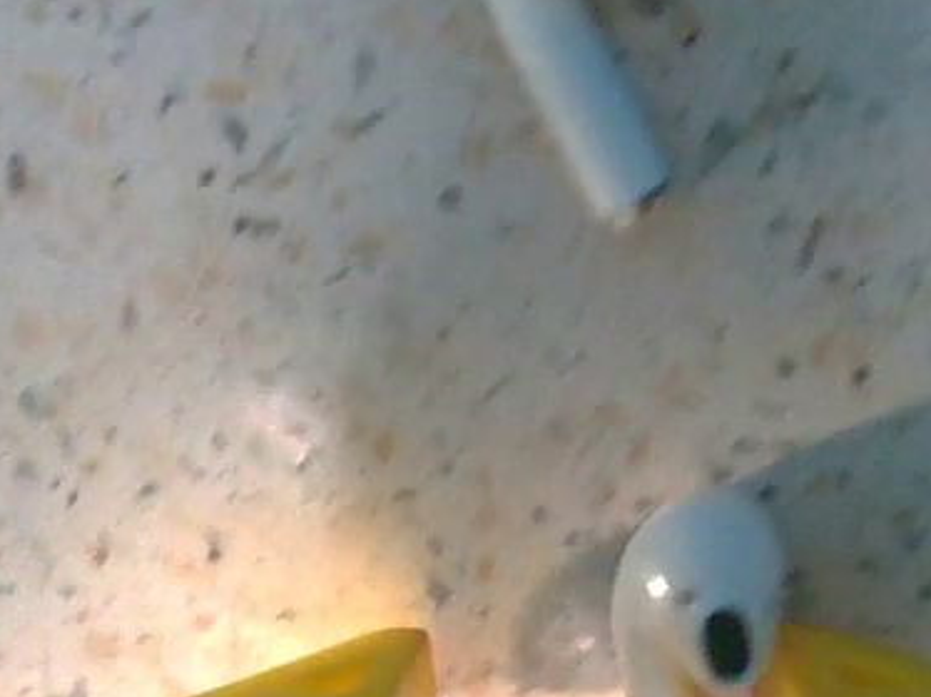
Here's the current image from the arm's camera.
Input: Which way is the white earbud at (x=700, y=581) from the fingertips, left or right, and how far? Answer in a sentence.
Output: Taken left-right from the claw, the white earbud at (x=700, y=581) is located 0.9 cm to the right.
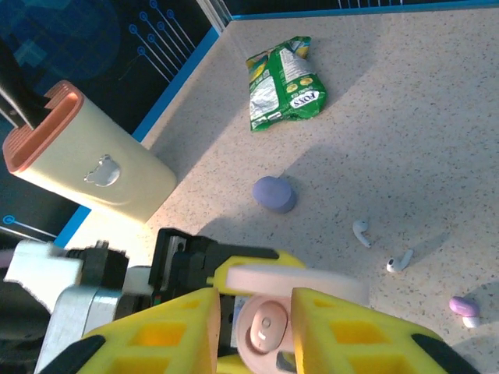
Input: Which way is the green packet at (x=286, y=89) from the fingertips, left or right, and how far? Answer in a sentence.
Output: Taken left-right from the claw, the green packet at (x=286, y=89) is located 5.2 cm to the right.
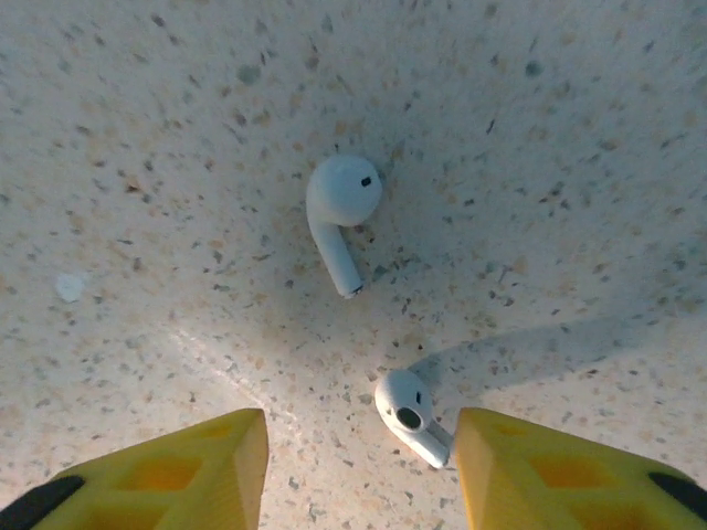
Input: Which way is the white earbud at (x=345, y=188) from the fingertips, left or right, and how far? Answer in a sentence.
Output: Taken left-right from the claw, the white earbud at (x=345, y=188) is located 0.4 cm to the left.
